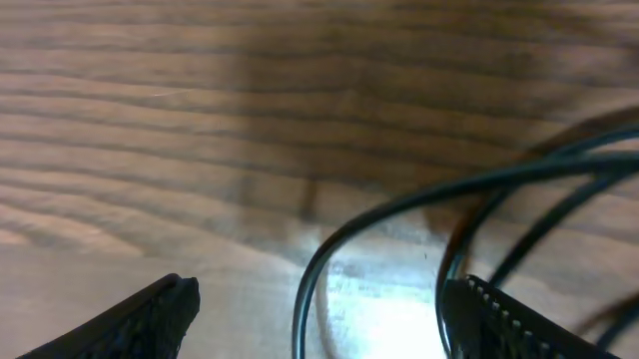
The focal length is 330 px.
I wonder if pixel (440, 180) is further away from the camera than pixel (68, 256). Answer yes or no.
No.
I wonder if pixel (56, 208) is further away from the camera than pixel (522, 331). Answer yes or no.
Yes.
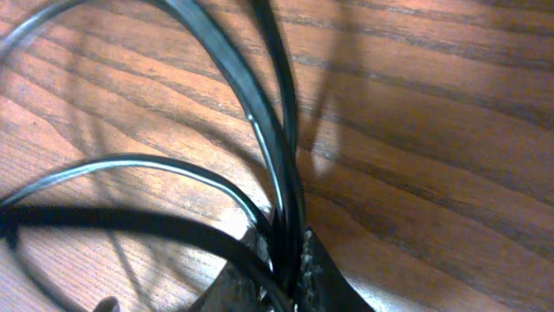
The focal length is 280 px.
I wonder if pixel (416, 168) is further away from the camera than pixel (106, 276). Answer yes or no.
No.
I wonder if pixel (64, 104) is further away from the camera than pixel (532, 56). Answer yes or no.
Yes.
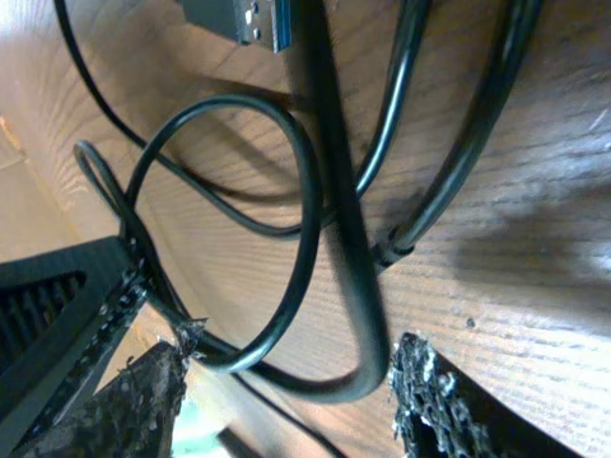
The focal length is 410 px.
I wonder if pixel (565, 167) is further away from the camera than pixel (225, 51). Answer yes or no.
No.
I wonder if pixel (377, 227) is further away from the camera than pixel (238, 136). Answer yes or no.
No.
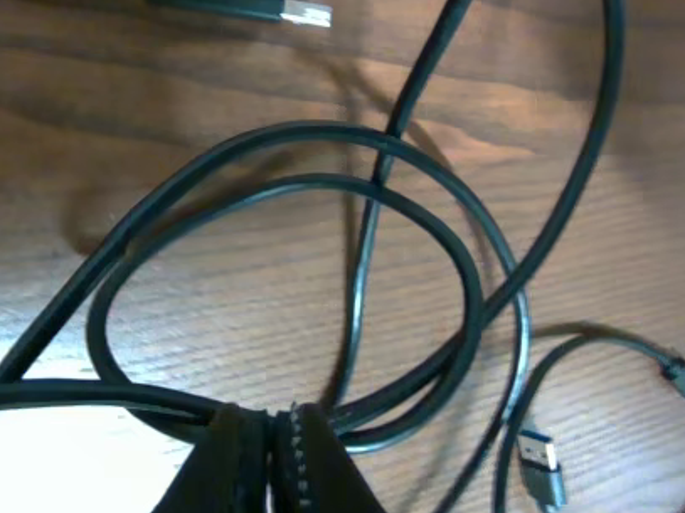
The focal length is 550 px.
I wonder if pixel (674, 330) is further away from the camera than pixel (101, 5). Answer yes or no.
Yes.
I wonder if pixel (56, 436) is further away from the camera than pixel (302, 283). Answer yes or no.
No.
